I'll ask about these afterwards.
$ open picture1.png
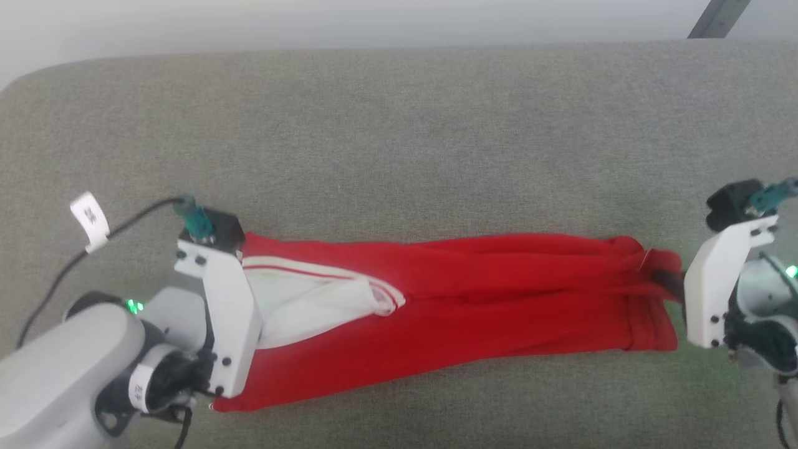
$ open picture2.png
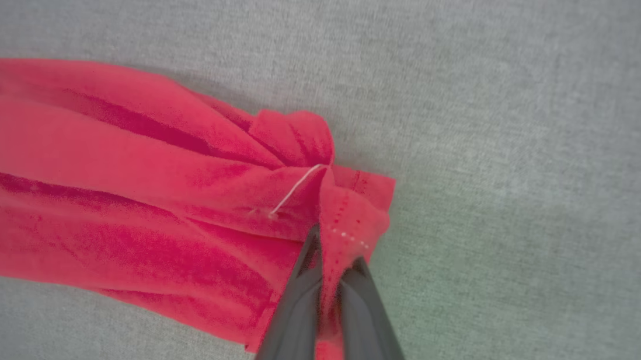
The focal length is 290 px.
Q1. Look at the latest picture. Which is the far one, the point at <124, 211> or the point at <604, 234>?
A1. The point at <124, 211>

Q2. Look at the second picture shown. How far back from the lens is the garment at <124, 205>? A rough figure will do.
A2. 14 centimetres

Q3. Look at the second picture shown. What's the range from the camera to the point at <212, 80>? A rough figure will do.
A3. 15 centimetres

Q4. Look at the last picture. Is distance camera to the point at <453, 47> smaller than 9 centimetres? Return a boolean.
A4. False

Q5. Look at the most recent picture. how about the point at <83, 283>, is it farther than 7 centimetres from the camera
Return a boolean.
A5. True

